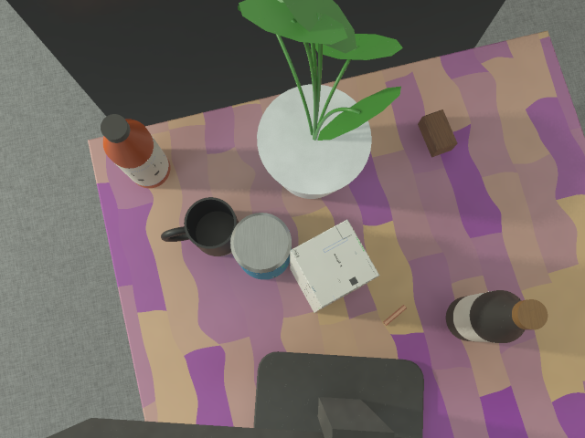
> I need to know which is nearer the camera, the box at (331, 265) or the surface at (226, 245).
The box at (331, 265).
> Compute the depth of the block at (437, 133) in camera coordinates.
Estimated at 858 millimetres.
> distance camera the can at (261, 245)
Roughly 756 millimetres.
> In this image, which is closer: the surface at (307, 165) or the surface at (507, 103)?
The surface at (307, 165) is nearer the lens.
> If I'm looking through this camera, how far away is the mug at (207, 226)?
I'd estimate 867 millimetres.
